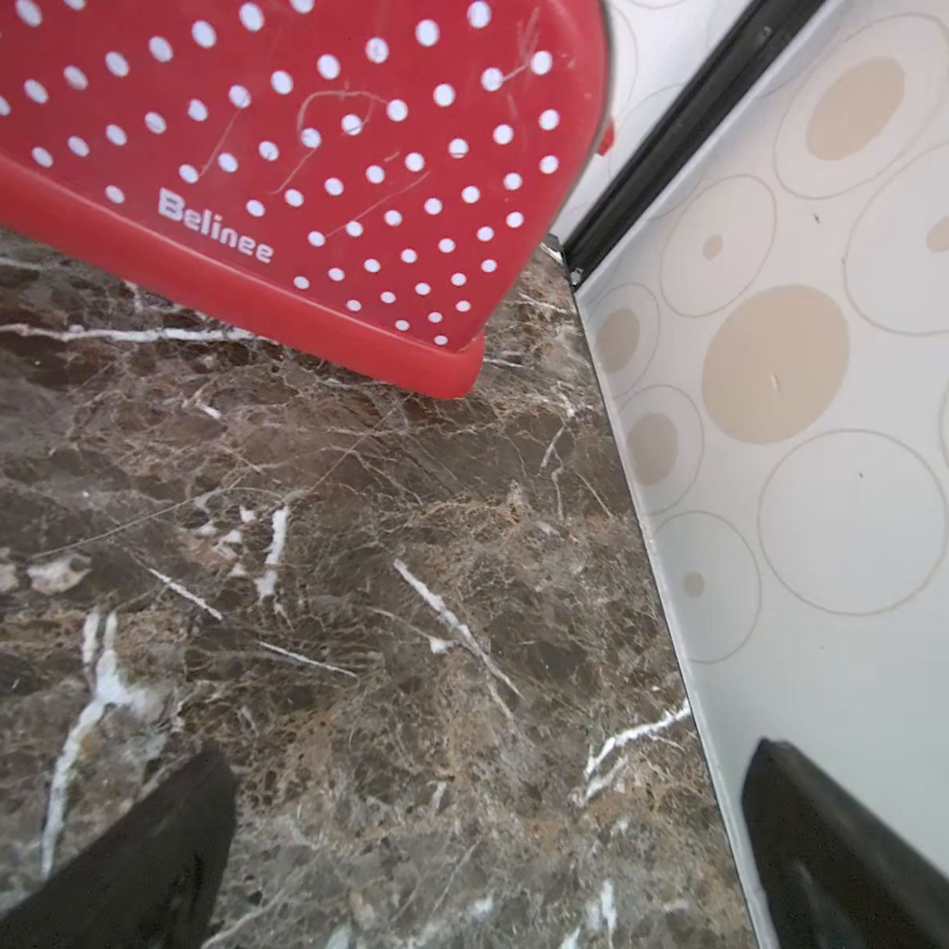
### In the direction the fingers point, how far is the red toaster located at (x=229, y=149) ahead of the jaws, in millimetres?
Approximately 158 millimetres.

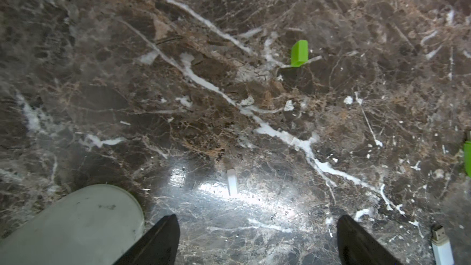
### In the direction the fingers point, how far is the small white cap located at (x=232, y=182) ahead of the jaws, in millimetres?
Approximately 62 millimetres.

